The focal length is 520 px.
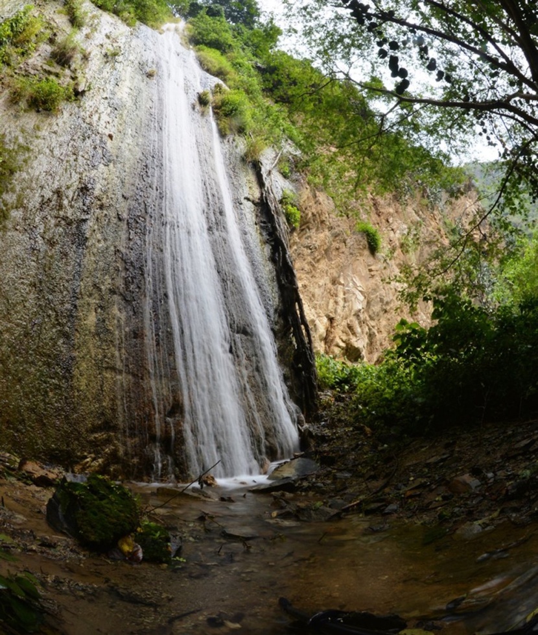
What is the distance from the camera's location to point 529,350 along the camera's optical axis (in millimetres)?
6781

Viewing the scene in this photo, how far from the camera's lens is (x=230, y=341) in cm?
1039

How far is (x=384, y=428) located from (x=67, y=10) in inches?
486

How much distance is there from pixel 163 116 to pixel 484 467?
11.2m

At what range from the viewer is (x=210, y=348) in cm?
979

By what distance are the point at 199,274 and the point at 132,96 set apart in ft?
16.9

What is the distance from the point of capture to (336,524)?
5.40 metres

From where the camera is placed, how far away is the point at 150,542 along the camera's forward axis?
13.5 ft

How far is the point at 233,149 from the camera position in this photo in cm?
1466

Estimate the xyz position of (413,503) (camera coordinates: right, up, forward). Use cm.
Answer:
(151, -193, 541)

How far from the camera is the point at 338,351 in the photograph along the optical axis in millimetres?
15969

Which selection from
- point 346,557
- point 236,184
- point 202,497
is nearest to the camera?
point 346,557

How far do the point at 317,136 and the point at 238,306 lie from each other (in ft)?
12.6

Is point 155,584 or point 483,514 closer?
point 155,584

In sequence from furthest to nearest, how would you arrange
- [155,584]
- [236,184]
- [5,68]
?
[236,184] > [5,68] > [155,584]

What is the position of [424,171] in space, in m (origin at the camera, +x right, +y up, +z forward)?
(3.10, 2.90, 10.35)

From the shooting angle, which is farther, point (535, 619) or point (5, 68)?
point (5, 68)

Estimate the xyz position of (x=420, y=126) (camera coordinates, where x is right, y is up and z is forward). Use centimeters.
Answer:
(277, 350, 952)

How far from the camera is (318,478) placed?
754 cm

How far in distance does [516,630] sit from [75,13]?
49.0 ft

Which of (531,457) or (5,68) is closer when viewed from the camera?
(531,457)

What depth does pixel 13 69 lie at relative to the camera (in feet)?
32.7

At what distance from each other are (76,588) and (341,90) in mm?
8849
